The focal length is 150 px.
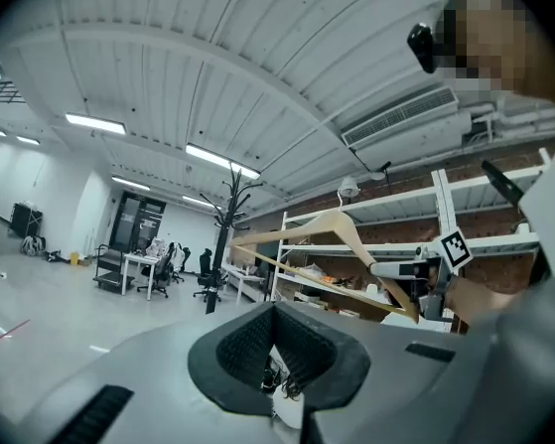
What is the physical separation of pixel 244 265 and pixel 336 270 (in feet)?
10.093

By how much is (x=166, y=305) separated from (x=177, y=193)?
3.254 m

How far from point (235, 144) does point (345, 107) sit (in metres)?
1.708

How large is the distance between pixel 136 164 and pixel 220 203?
2.750m

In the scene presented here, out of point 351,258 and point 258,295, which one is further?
point 258,295

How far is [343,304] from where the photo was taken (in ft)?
5.863

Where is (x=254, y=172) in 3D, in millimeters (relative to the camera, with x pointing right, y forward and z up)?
(-357, 2311, 793)

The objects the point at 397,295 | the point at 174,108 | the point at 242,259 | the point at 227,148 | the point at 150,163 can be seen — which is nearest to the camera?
the point at 397,295

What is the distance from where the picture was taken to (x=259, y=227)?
4432 millimetres

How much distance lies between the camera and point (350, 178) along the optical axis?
1.633 m

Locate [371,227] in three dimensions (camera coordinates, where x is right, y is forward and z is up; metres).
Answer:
(1.257, 1.830, -0.068)

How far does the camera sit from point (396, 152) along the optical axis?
1474mm

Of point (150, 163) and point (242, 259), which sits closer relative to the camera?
point (150, 163)

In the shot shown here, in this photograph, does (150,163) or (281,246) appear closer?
(281,246)

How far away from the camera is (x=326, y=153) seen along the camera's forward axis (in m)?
2.195

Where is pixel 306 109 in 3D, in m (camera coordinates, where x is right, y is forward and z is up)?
(0.307, 1.356, 1.164)

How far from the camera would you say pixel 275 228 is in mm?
3769

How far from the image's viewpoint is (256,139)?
2.129 m

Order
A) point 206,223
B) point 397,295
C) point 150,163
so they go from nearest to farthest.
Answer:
point 397,295
point 150,163
point 206,223

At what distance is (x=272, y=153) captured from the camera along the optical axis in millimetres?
2404

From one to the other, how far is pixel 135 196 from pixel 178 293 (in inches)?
173.22

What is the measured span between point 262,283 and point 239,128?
9.671 ft

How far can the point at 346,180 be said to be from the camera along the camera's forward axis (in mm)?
1666
